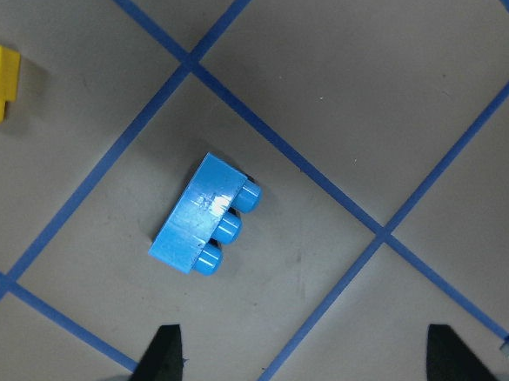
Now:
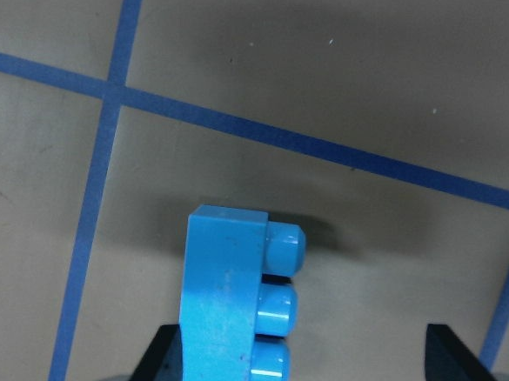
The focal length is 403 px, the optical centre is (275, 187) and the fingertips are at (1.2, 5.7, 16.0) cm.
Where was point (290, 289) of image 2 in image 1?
[240, 220]
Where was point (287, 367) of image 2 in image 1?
[218, 264]
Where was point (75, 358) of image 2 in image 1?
[81, 211]
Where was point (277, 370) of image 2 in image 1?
[213, 263]
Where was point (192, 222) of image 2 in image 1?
[208, 157]
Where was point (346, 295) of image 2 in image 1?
[267, 240]
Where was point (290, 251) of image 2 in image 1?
[251, 199]
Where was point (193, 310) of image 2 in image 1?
[185, 207]
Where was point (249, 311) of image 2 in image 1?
[215, 222]
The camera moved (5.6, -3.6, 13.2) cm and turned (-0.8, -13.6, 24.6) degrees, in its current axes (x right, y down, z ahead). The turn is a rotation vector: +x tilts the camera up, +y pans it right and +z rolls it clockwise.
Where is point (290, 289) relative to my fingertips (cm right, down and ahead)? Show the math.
In image 1: (240, 220)
Lens distortion: small
With the camera's turn undone = (240, 220) rotated by (0.8, 13.6, -24.6) degrees = (349, 206)
Parallax in y = 206 − 289 = -83 px
Pixels from centre = 206 − 187 = 19 px
Depth = (focal length × move down − pixels from centre × move ahead) ÷ parallax = (403 × (-3.6) − 19 × 13.2) ÷ (-83) = (-1450.8 − 250.8) ÷ (-83) = -1701.6 ÷ (-83) = 20.5 cm
Right of the camera = (x − centre x) × depth ÷ focal length = (290 − 275) × 20.5 ÷ 403 = 0.8 cm
Down from the camera = (y − centre y) × depth ÷ focal length = (289 − 187) × 20.5 ÷ 403 = 5.2 cm
Offset = (right, down, depth) − fingertips = (0.8, 5.2, 20.5) − (1.2, 5.7, 16.0) = (-0.4, -0.5, 4.5) cm
Between the fingers? no
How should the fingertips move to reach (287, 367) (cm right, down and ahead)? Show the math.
In image 1: (218, 264)
Lens distortion: small
With the camera's turn undone = (218, 264) rotated by (0.8, 13.6, -24.6) degrees = (347, 255)
Parallax in y = 255 − 367 = -112 px
Pixels from centre = 255 − 187 = 68 px
Depth = (focal length × move down − pixels from centre × move ahead) ÷ parallax = (403 × (-3.6) − 68 × 13.2) ÷ (-112) = (-1450.8 − 897.6) ÷ (-112) = -2348.4 ÷ (-112) = 21.0 cm
Right of the camera = (x − centre x) × depth ÷ focal length = (287 − 275) × 21.0 ÷ 403 = 0.6 cm
Down from the camera = (y − centre y) × depth ÷ focal length = (367 − 187) × 21.0 ÷ 403 = 9.4 cm
Offset = (right, down, depth) − fingertips = (0.6, 9.4, 21.0) − (1.2, 5.7, 16.0) = (-0.6, 3.7, 5.0) cm
Between the fingers? no
